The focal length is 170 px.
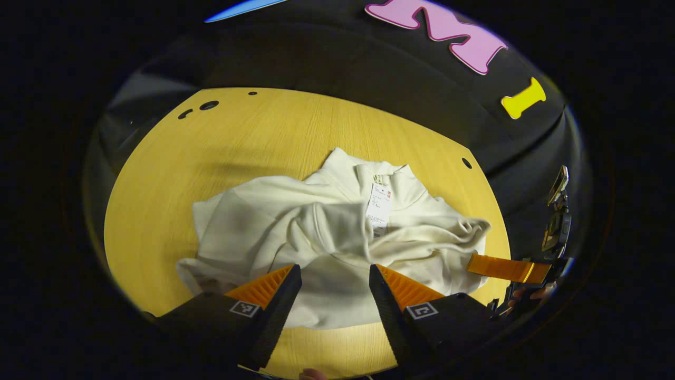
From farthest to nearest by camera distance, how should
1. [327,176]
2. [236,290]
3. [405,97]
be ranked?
[405,97] > [327,176] > [236,290]

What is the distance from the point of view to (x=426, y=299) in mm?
69

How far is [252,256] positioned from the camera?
15.6cm

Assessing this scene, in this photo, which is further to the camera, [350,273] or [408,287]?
[350,273]

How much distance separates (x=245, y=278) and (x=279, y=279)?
0.075 m

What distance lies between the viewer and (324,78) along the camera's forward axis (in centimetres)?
36.8

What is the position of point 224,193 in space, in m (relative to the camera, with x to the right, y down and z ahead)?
(-0.145, 0.000, 0.181)

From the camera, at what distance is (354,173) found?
274 millimetres

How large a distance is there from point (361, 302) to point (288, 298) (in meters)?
0.098

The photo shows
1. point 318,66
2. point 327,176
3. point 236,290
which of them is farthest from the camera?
point 318,66

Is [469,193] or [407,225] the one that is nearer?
[407,225]

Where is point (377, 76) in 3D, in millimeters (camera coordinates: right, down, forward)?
(108, -362, 348)

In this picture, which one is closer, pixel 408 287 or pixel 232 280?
pixel 408 287

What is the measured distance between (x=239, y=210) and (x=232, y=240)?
0.043m

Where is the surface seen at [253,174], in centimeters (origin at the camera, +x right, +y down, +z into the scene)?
(-12.8, -3.3, 23.5)

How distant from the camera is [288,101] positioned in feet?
1.201

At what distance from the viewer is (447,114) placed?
1.361 ft

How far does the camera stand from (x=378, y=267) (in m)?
0.124

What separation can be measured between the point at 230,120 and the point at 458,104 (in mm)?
642

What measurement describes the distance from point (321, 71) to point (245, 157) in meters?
0.341

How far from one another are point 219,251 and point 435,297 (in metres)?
0.207

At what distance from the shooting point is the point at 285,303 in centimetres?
8.3

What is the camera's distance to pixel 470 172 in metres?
0.448
